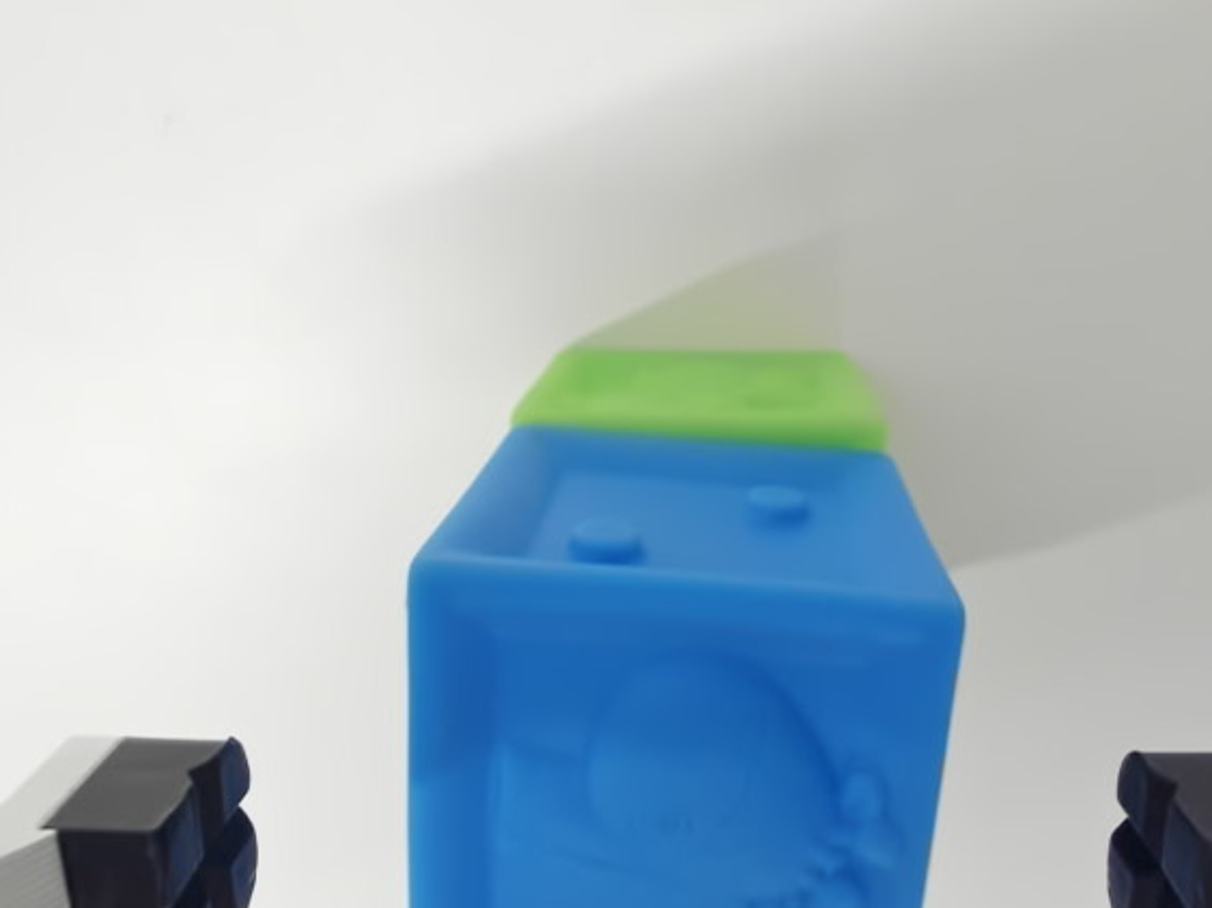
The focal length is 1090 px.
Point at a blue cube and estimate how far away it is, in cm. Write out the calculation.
Location: (685, 646)
Endpoints: (412, 714), (948, 714)
Span in pixels = 948 − 412 = 536 px
True span ≈ 5.3 cm
Depth = focal length × true span / span in pixels = 1090 × 5.3 / 536 = 10.8 cm
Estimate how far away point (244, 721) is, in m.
0.226
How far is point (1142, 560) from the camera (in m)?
0.214
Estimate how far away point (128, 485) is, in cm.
21.2
